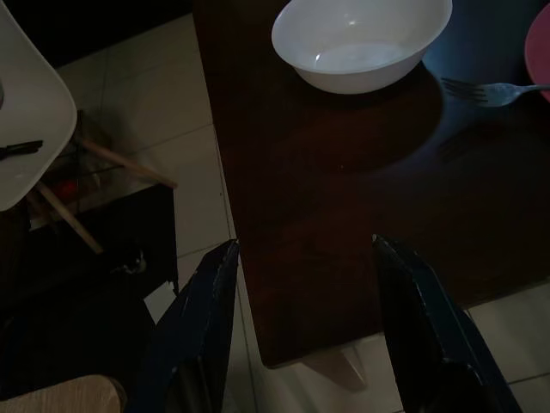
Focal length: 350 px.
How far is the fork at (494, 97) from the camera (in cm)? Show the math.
True span ≈ 1.7 cm
Edges: (494, 106), (495, 83)
Span in pixels = √((495 − 494)² + (106 − 83)²) = 23 px
Depth = focal length × true span / span in pixels = 350 × 1.7 / 23 = 25.9 cm
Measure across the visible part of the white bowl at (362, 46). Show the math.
True span ≈ 12.9 cm
Edges: (274, 46), (426, 46)
Span in pixels = 426 − 274 = 152 px
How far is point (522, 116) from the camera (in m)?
0.263
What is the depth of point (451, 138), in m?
0.270
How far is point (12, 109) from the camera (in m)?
0.923
